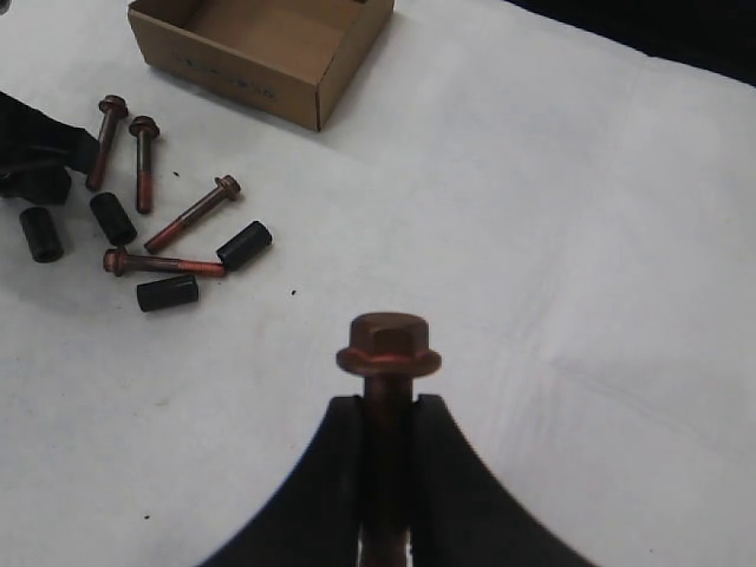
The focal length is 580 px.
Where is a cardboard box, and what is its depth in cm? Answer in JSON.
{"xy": [287, 76], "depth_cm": 39.3}
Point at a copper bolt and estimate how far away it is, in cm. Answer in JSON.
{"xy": [113, 106], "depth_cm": 41.7}
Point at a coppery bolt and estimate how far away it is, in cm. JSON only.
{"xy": [143, 126], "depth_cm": 40.8}
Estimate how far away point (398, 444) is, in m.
0.096
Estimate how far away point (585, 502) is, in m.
0.340
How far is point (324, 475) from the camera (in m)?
0.078
